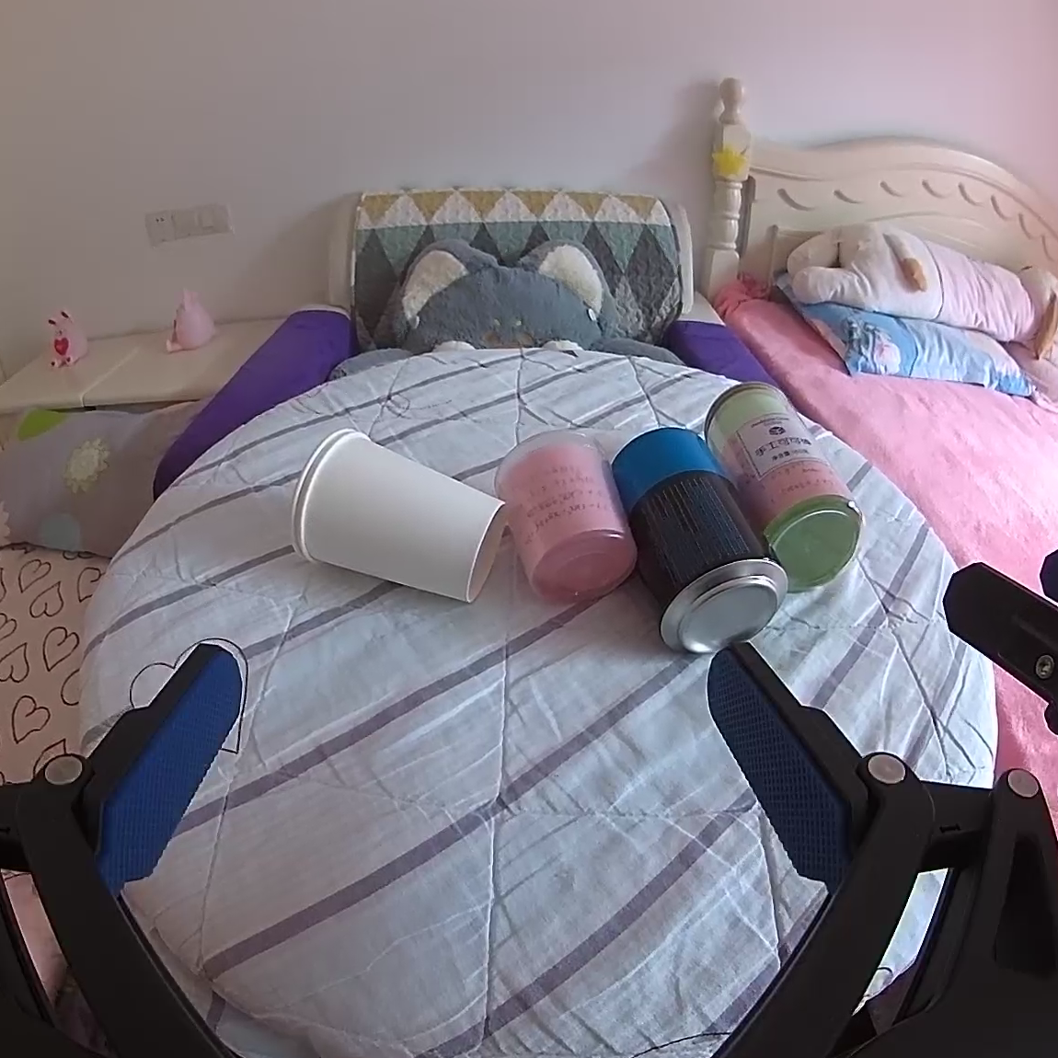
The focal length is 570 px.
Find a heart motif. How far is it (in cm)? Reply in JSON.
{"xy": [30, 716], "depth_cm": 62.8}
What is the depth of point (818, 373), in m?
0.863
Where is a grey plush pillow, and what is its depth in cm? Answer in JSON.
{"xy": [71, 488], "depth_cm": 91.1}
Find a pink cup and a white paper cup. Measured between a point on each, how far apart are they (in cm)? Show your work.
Pink cup: pixel (557, 488), depth: about 27.8 cm
White paper cup: pixel (373, 512), depth: about 26.7 cm
Gap in the image plane: about 9.0 cm
Depth gap = 27.8 - 26.7 = 1.1 cm
Distance = sqrt(gap in the image plane^2 + depth gap^2) = sqrt(9.0^2 + 1.1^2) = 9.1 cm
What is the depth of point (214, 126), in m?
1.071
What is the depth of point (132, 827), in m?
0.061
